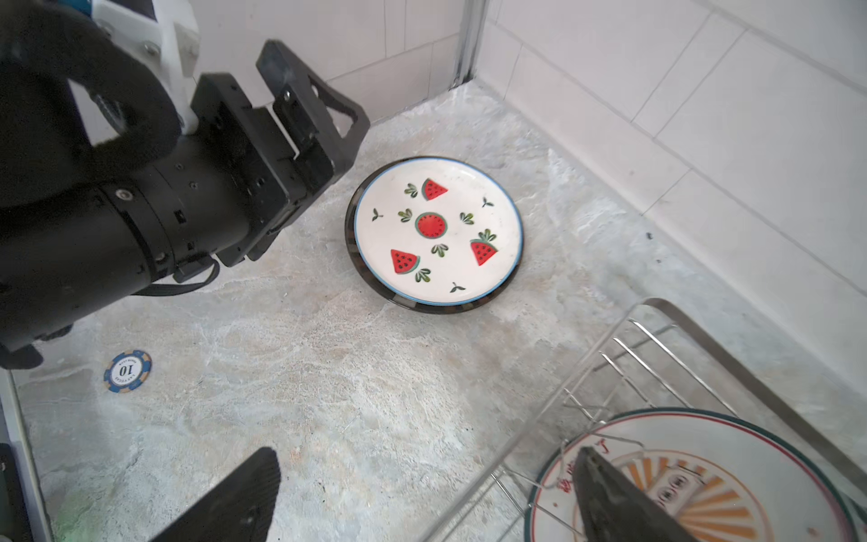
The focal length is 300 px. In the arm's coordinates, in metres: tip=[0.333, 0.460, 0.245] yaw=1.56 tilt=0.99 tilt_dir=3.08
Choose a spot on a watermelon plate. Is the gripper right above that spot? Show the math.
Watermelon plate: at (438, 229)
Going straight down, the gripper lands at: (402, 470)
Gap right in the picture ≈ 0.034 m
Gap up in the picture ≈ 0.246 m
Picture right, in the arm's axes = (cos(yaw), sin(yaw)) = (cos(1.56), sin(1.56)) = (0.011, 1.000)
Picture up, in the arm's axes = (-sin(yaw), cos(yaw)) = (-1.000, 0.011)
Move = gap right * picture right + gap up * picture up = 0.034 * (0.011, 1.000) + 0.246 * (-1.000, 0.011) = (-0.246, 0.037) m
Goal = tip + move = (0.333, 0.460) + (-0.246, 0.037) = (0.087, 0.497) m
Distance to move = sqrt((-0.246)^2 + 0.037^2) = 0.249 m
Lined up (within 0.02 m)? 0.249 >= 0.02, so no
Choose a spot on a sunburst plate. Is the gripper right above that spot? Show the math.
Sunburst plate: at (732, 469)
Going straight down, the gripper lands at: (402, 470)
Gap right in the picture ≈ 0.223 m
Gap up in the picture ≈ 0.001 m
Picture right, in the arm's axes = (cos(yaw), sin(yaw)) = (cos(1.56), sin(1.56)) = (0.011, 1.000)
Picture up, in the arm's axes = (-sin(yaw), cos(yaw)) = (-1.000, 0.011)
Move = gap right * picture right + gap up * picture up = 0.223 * (0.011, 1.000) + 0.001 * (-1.000, 0.011) = (0.001, 0.223) m
Goal = tip + move = (0.333, 0.460) + (0.001, 0.223) = (0.334, 0.683) m
Distance to move = sqrt(0.001^2 + 0.223^2) = 0.223 m
Lined up (within 0.02 m)? 0.223 >= 0.02, so no
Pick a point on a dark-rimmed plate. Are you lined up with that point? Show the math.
Dark-rimmed plate: at (421, 306)
Going straight down, the gripper lands at: (402, 470)
Gap right in the picture ≈ 0.014 m
Gap up in the picture ≈ 0.144 m
Picture right, in the arm's axes = (cos(yaw), sin(yaw)) = (cos(1.56), sin(1.56)) = (0.011, 1.000)
Picture up, in the arm's axes = (-sin(yaw), cos(yaw)) = (-1.000, 0.011)
Move = gap right * picture right + gap up * picture up = 0.014 * (0.011, 1.000) + 0.144 * (-1.000, 0.011) = (-0.144, 0.016) m
Goal = tip + move = (0.333, 0.460) + (-0.144, 0.016) = (0.189, 0.476) m
Distance to move = sqrt((-0.144)^2 + 0.016^2) = 0.145 m
Lined up (within 0.02 m)? 0.145 >= 0.02, so no
